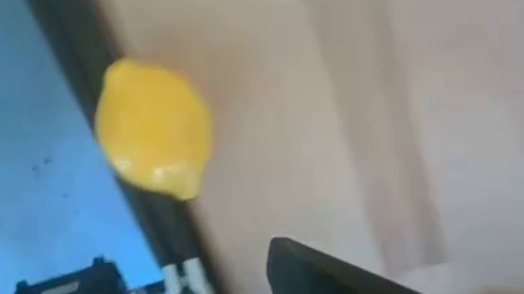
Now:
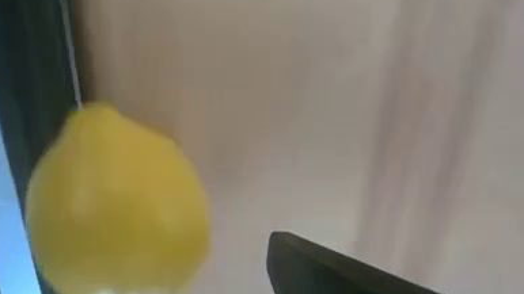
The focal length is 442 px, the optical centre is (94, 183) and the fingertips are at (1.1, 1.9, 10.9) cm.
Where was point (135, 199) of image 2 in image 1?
[156, 111]
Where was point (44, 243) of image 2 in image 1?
[113, 149]
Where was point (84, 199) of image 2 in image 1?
[125, 118]
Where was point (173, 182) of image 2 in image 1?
[177, 97]
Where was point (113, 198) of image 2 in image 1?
[142, 113]
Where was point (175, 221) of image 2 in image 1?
[185, 118]
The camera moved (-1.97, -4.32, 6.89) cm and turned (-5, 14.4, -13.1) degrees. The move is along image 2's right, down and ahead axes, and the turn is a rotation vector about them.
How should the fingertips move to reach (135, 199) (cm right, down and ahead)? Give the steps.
In image 1: (156, 111)
Lens distortion: small
With the camera's turn undone = (156, 111) rotated by (5, -14.4, 13.1) degrees = (65, 75)
Parallax in y = 75 - 199 = -124 px
Pixels from centre = 75 - 183 = -108 px
Depth = (focal length * move down - pixels from centre * move ahead) / parallax = (442 * (-4.32) - (-108) * 6.89) / (-124) = (-1909.44 - (-744.12)) / (-124) = -1165.32 / (-124) = 9.4 cm
Right of the camera = (x - centre x) * depth / focal length = (135 - 94) * 9.4 / 442 = 0.9 cm
Down from the camera = (y - centre y) * depth / focal length = (199 - 183) * 9.4 / 442 = 0.3 cm
From the fingertips = (right, down, depth) - fingertips = (0.9, 0.3, 9.4) - (1.1, 1.9, 10.9) = (-0.2, -1.6, -1.5) cm
If I closed now, would that point be between the fingertips? no
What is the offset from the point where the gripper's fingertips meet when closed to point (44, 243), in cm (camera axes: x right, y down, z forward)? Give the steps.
In image 1: (113, 149)
Lens distortion: small
With the camera's turn undone = (113, 149) rotated by (5, -14.4, 13.1) degrees = (13, 101)
Parallax in y = 101 - 243 = -142 px
Pixels from centre = 101 - 183 = -82 px
Depth = (focal length * move down - pixels from centre * move ahead) / parallax = (442 * (-4.32) - (-82) * 6.89) / (-142) = (-1909.44 - (-564.98)) / (-142) = -1344.46 / (-142) = 9.5 cm
Right of the camera = (x - centre x) * depth / focal length = (44 - 94) * 9.5 / 442 = -1.1 cm
Down from the camera = (y - centre y) * depth / focal length = (243 - 183) * 9.5 / 442 = 1.3 cm
From the fingertips = (right, down, depth) - fingertips = (-1.1, 1.3, 9.5) - (1.1, 1.9, 10.9) = (-2.2, -0.6, -1.4) cm
If I closed now, would that point be between the fingertips? maybe
